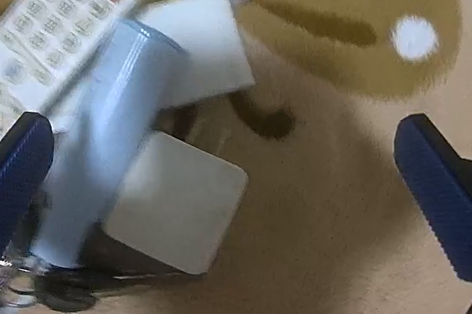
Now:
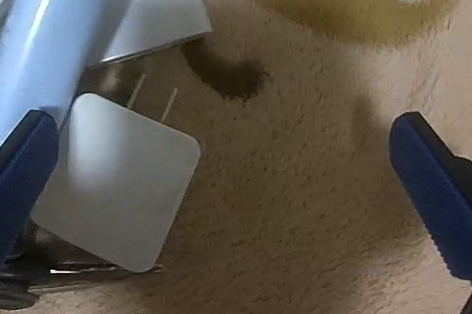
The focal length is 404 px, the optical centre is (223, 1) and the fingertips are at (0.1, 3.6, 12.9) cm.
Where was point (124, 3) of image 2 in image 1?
[186, 60]
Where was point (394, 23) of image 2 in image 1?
[401, 79]
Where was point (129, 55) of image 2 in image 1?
[189, 102]
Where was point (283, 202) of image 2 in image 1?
[309, 224]
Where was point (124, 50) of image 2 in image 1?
[186, 98]
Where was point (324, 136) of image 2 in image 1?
[343, 172]
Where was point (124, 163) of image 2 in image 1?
[184, 187]
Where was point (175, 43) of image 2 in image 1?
[226, 93]
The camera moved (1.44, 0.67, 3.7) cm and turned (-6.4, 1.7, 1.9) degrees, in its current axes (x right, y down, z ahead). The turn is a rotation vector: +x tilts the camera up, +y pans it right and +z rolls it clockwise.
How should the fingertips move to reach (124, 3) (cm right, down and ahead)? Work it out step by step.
Match in image 1: (186, 60)
Lens distortion: small
Without the rotation = (186, 60) rotated by (6.4, -1.7, -1.9) degrees = (176, 16)
Shift in x = 176 - 124 = 52 px
Pixels from centre = 176 - 223 = -47 px
Depth = (focal length * move right - pixels from centre * move ahead) / shift = (404 * 1.44 - (-47) * 3.7) / 52 = (581.76 - (-173.9)) / 52 = 755.66 / 52 = 14.5 cm
Right of the camera = (x - centre x) * depth / focal length = (124 - 223) * 14.5 / 404 = -3.6 cm
Down from the camera = (y - centre y) * depth / focal length = (3 - 1) * 14.5 / 404 = 0.1 cm
Offset = (right, down, depth) - fingertips = (-3.6, 0.1, 14.5) - (0.1, 3.6, 12.9) = (-3.7, -3.5, 1.6) cm
Is that point where the fingertips would close? no
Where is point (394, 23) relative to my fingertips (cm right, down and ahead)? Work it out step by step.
Match in image 1: (401, 79)
Lens distortion: too large to triangulate
Depth ≈ 16.7 cm
Right of the camera ≈ 7.6 cm
Down from the camera ≈ 1.0 cm
Offset = (right, down, depth) - fingertips = (7.6, 1.0, 16.7) - (0.1, 3.6, 12.9) = (7.5, -2.6, 3.8) cm
Is that point where the fingertips would close? no
